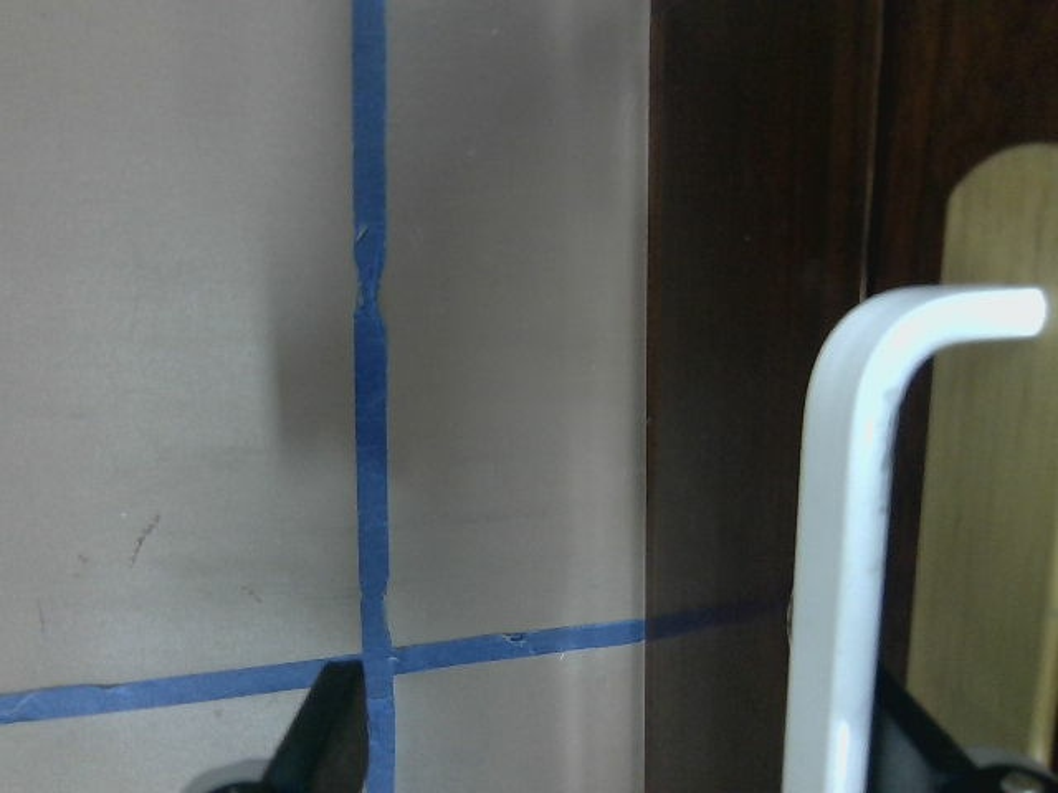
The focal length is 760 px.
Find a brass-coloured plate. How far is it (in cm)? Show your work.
Pixel: (994, 494)
Endpoints: (981, 162), (981, 745)
Size in pixels = 745 - 162 = 583 px
Real size ≈ 9.9 cm
Depth = focal length * real size / size in pixels = 760 * 9.9 / 583 = 12.9 cm
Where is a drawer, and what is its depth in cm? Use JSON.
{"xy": [752, 332], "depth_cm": 20.3}
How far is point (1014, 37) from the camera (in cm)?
12.7
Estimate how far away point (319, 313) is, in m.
0.242
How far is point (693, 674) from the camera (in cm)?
25.3
